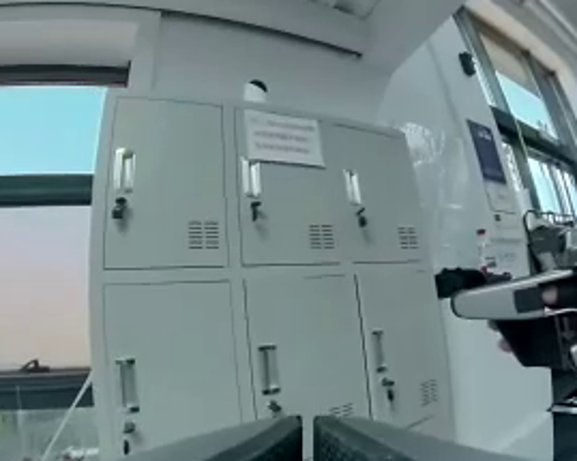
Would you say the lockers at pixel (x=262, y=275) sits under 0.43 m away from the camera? No.
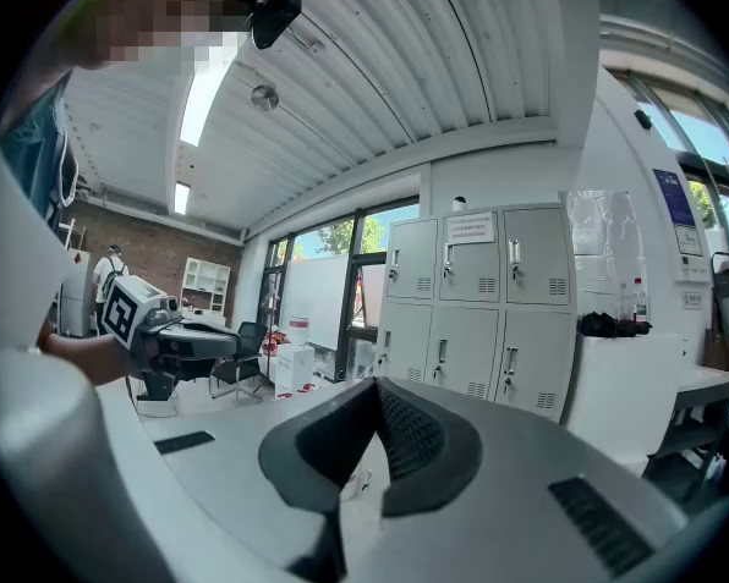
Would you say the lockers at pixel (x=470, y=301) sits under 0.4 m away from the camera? No.
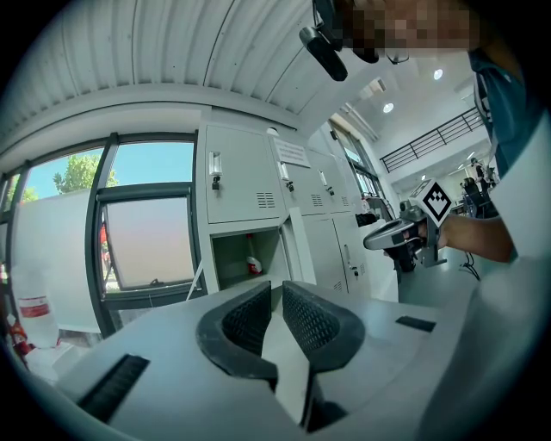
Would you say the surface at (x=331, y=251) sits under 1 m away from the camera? Yes.
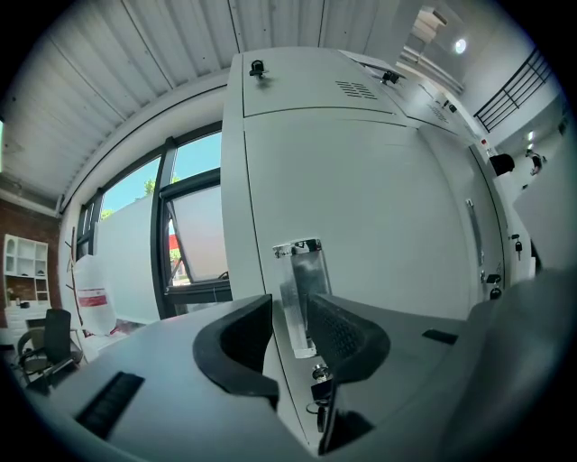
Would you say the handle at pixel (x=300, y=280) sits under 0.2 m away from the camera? Yes.
